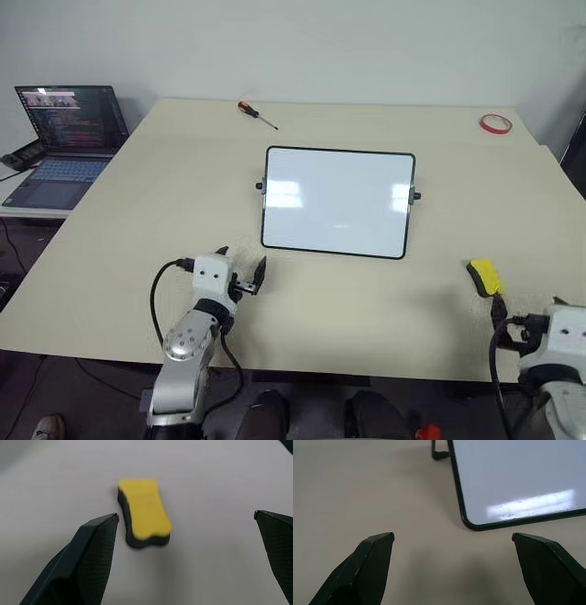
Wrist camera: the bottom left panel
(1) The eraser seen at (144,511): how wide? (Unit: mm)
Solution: around 35 mm
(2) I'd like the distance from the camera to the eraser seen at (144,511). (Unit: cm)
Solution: around 17.3 cm
